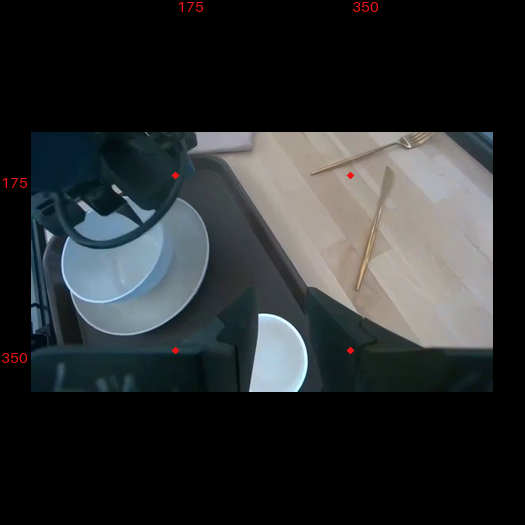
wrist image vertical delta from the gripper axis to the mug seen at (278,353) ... down 122 millimetres
